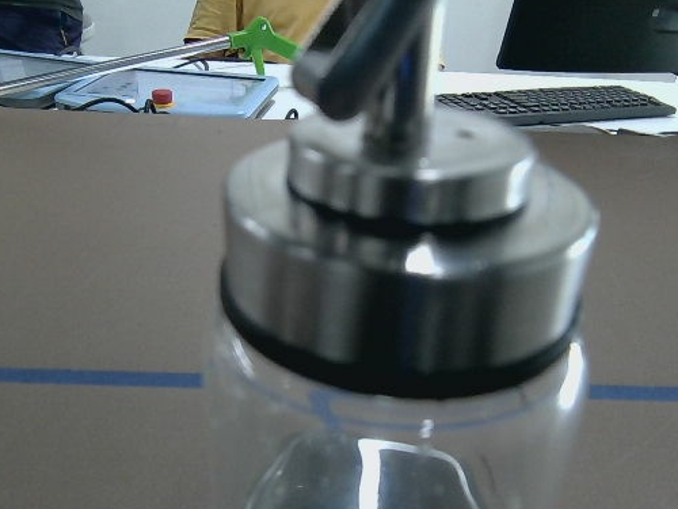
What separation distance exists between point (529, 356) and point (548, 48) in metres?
0.674

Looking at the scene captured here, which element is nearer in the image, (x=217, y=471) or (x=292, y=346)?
(x=292, y=346)

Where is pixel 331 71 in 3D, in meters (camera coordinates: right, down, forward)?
(-0.001, -0.021, 0.074)

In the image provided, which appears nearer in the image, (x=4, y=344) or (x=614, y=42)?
(x=4, y=344)

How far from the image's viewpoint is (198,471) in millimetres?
245

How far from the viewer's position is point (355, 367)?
0.281 ft

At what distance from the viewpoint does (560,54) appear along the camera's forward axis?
0.745 meters

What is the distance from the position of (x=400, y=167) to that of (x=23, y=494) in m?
0.221

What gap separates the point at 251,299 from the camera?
0.087 metres

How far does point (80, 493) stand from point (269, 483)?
0.087 metres

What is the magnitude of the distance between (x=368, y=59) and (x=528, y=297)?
0.080m

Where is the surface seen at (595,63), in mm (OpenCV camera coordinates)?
(304, -226, 764)

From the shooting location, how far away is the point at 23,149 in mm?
529

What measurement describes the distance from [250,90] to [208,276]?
685 mm

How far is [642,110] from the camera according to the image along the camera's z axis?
1088 millimetres

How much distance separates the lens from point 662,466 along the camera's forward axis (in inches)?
10.58

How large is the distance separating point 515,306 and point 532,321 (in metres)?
0.024

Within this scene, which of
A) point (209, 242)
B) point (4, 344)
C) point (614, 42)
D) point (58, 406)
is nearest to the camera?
point (58, 406)

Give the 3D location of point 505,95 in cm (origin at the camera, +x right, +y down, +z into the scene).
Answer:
(28.3, -27.0, 109.3)

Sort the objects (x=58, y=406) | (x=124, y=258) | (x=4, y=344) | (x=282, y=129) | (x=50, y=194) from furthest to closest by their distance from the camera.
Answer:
(x=282, y=129)
(x=50, y=194)
(x=124, y=258)
(x=4, y=344)
(x=58, y=406)

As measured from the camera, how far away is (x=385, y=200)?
0.261ft

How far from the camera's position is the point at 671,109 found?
110.9cm

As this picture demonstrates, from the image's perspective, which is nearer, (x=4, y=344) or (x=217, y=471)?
(x=217, y=471)
